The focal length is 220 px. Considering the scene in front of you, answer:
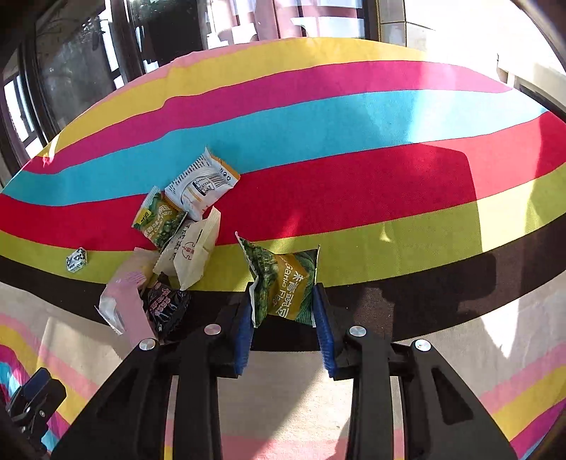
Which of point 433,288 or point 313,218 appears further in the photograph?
point 313,218

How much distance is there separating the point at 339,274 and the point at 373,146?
113mm

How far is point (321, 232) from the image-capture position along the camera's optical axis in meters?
0.163

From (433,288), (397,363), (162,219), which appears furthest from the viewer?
(162,219)

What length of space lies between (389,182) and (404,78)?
0.420ft

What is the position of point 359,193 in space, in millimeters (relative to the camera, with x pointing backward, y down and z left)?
(-162, -33, -59)

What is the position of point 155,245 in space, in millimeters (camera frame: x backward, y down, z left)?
(-182, 9, 123)

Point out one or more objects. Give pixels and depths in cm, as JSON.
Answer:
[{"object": "green pea packet", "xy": [283, 283], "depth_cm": 10.7}]

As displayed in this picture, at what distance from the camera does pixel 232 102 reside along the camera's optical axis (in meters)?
0.188

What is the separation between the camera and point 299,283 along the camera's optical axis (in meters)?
0.108

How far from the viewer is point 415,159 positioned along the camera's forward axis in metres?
0.153

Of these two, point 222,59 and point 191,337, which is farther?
point 222,59

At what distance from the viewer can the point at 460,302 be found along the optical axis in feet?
0.350

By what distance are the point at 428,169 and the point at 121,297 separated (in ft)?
0.852

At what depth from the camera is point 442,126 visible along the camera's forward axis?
14.7 centimetres

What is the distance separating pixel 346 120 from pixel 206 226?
15.2 centimetres

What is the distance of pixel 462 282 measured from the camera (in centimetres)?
11.1

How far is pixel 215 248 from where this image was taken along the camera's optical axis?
0.178 metres
